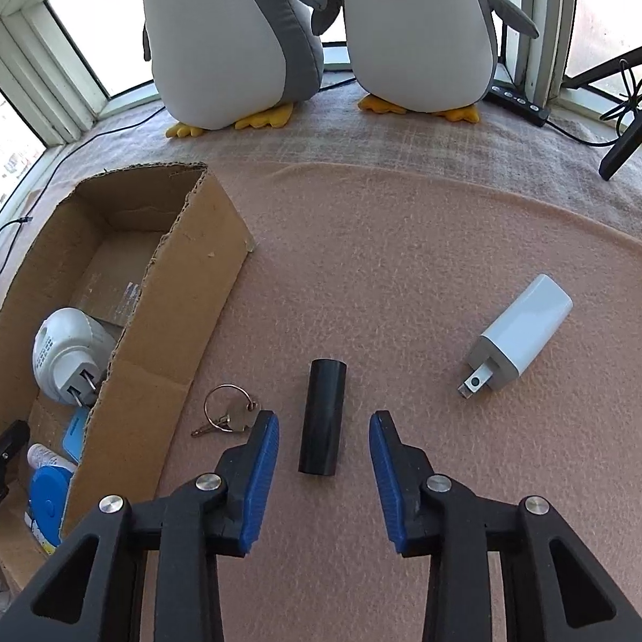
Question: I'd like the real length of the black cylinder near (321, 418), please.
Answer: approx. 5 centimeters

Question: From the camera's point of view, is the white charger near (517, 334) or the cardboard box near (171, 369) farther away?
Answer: the cardboard box

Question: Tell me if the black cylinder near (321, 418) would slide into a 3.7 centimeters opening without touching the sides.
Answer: yes

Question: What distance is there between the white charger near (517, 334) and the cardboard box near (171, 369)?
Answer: approx. 15 centimeters

